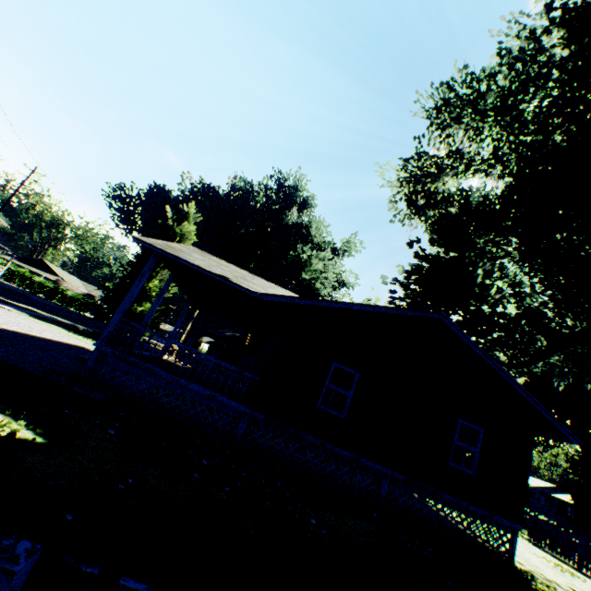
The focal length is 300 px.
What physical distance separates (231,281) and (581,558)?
20311 millimetres

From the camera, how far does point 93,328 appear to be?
29375 mm

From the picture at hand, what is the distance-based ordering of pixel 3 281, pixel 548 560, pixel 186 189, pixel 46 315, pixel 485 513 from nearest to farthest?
pixel 485 513 < pixel 548 560 < pixel 46 315 < pixel 3 281 < pixel 186 189

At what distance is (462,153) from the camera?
16.0 metres

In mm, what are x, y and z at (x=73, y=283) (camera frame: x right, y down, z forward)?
(-50965, -2861, 67812)

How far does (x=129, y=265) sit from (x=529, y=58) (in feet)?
94.0

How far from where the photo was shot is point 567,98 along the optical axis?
12234 mm

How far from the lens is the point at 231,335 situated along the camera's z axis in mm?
30719

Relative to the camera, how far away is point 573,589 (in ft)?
31.4

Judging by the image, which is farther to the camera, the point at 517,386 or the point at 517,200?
the point at 517,200

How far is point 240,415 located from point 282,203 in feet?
176

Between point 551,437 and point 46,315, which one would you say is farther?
point 46,315

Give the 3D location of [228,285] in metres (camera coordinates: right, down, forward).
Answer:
(-2.36, -0.34, 10.41)

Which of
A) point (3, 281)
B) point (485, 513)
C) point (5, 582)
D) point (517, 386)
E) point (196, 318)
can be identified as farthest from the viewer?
point (3, 281)

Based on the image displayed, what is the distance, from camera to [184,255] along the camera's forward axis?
1040 cm

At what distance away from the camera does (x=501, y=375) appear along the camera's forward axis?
10703 mm

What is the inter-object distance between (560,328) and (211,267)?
1629 centimetres

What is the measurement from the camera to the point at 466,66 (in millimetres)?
18047

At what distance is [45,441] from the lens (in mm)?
4402

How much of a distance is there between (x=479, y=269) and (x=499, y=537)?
1036 cm

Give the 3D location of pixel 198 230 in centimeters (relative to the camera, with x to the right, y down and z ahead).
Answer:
(-1538, -1028, 4666)

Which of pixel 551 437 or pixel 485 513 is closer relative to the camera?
pixel 485 513

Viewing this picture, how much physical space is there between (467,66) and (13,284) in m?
65.9
